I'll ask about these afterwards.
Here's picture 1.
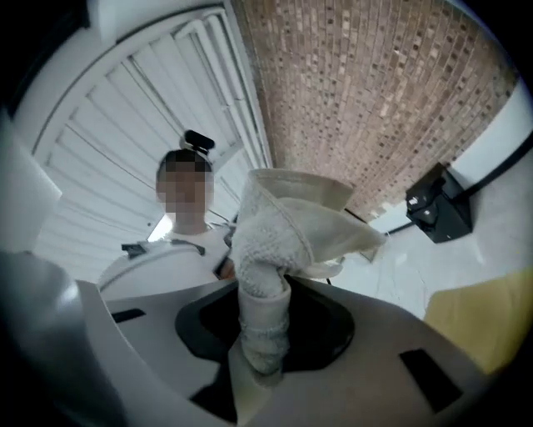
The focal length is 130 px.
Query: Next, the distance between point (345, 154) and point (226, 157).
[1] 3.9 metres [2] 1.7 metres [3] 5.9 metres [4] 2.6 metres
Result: [2] 1.7 metres
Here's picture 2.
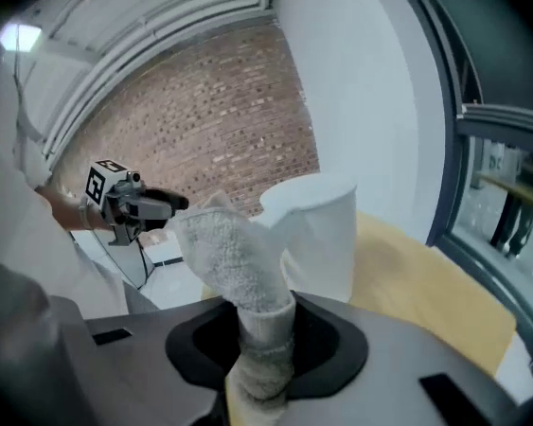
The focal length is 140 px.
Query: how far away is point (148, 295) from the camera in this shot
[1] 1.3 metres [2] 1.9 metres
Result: [1] 1.3 metres
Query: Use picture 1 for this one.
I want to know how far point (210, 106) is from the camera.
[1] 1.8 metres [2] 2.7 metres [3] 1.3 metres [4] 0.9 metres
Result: [3] 1.3 metres
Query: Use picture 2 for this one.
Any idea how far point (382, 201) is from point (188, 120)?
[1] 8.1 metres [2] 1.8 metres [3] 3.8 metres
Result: [2] 1.8 metres
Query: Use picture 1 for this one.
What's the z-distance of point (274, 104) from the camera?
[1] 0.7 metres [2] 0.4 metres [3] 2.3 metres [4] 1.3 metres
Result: [4] 1.3 metres
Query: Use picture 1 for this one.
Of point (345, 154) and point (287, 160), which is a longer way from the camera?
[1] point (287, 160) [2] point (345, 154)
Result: [1] point (287, 160)
